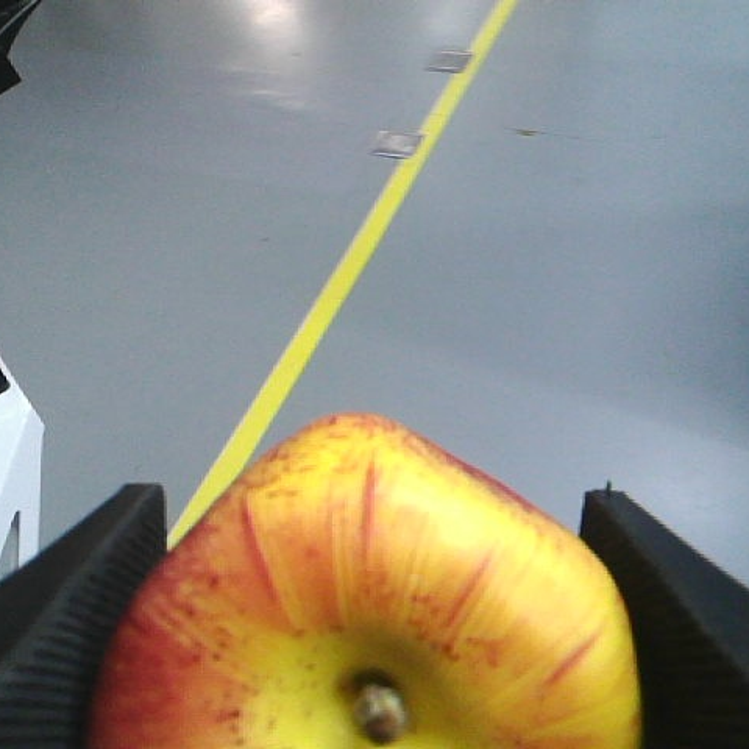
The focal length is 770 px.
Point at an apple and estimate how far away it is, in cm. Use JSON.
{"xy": [367, 593], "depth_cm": 8.9}
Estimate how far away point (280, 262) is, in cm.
181.2
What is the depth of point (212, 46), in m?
2.615
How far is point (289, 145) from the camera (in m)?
2.148
